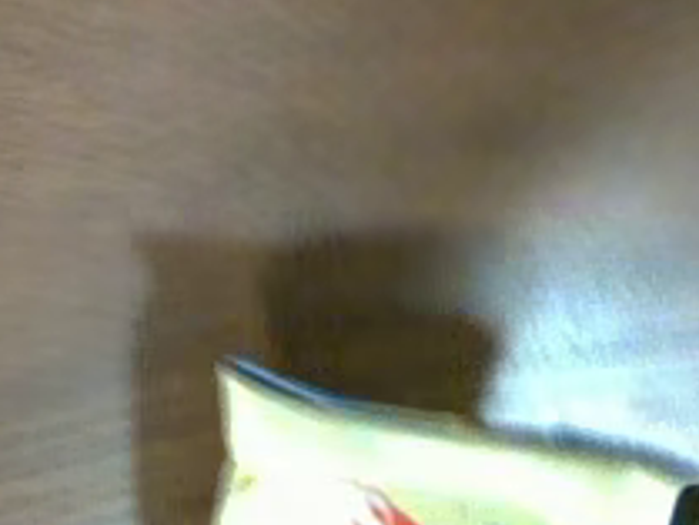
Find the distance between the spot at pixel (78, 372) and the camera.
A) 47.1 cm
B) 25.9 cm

B)

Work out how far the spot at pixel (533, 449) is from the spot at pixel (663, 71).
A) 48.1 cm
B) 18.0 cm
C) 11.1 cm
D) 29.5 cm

C)

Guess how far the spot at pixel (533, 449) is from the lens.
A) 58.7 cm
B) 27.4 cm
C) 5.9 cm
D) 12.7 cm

B)

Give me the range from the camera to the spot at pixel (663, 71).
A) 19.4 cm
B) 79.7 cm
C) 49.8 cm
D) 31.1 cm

D)

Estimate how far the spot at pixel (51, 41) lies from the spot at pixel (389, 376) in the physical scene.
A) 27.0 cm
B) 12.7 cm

B)

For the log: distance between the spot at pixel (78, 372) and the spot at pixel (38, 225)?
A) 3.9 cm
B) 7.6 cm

A)

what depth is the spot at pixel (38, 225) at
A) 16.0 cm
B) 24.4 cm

B)

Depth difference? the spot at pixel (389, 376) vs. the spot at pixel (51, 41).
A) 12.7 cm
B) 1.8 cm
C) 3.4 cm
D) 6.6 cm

D)

